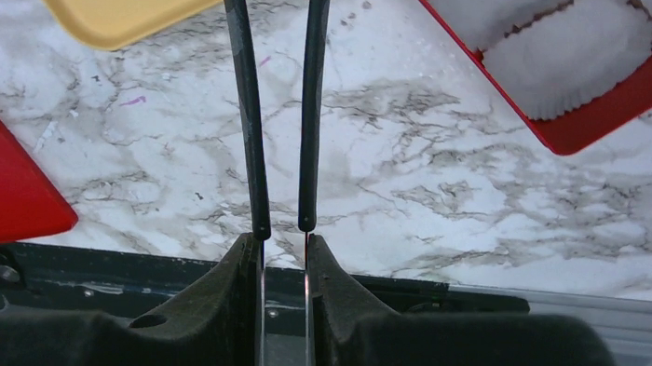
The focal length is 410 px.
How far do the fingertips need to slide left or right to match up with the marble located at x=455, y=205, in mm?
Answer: right 147 millimeters
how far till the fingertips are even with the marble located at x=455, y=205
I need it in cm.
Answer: 14.4 centimeters
